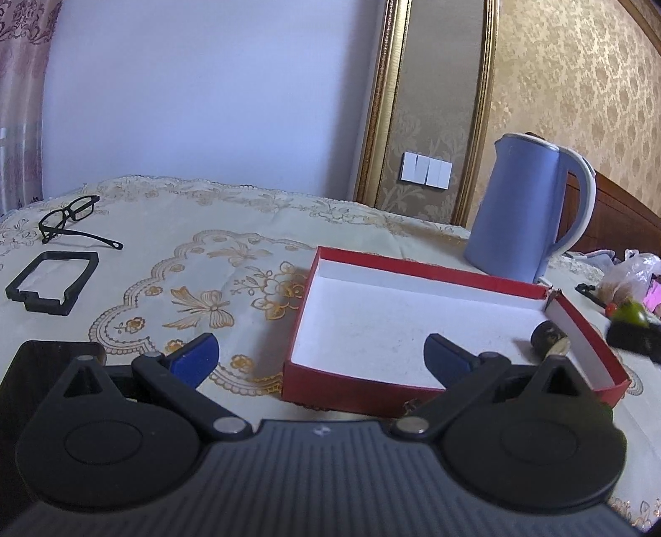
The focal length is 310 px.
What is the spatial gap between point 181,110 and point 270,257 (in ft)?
2.547

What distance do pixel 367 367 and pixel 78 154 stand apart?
119.6 cm

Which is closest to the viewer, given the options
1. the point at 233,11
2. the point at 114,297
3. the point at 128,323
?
the point at 128,323

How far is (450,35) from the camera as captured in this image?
0.745 meters

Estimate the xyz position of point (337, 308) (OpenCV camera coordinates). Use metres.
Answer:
(0.007, 0.037, 0.291)

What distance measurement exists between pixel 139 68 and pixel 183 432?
3.718ft

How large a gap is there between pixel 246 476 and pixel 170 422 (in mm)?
23

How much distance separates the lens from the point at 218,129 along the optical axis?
86.7 centimetres

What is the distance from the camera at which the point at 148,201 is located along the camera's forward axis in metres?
0.493

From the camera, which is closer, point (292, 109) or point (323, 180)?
point (292, 109)

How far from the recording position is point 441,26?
0.731 metres

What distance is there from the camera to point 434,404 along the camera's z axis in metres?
0.067

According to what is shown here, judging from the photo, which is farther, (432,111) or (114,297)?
(432,111)

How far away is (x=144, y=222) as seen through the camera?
1.336 feet

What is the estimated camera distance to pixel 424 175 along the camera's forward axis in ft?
3.028

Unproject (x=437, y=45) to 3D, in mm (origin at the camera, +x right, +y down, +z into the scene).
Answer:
(347, -701, 760)

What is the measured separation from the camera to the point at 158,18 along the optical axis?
25.82 inches

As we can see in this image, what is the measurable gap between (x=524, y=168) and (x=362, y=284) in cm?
30.9

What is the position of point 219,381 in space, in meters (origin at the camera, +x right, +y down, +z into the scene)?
(-0.071, 0.073, 0.183)

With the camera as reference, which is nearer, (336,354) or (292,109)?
(336,354)

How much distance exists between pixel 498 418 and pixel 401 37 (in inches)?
39.04

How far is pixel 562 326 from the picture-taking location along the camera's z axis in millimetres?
302

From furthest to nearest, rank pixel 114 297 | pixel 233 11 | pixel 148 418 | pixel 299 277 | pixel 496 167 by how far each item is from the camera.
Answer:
pixel 233 11
pixel 496 167
pixel 299 277
pixel 114 297
pixel 148 418
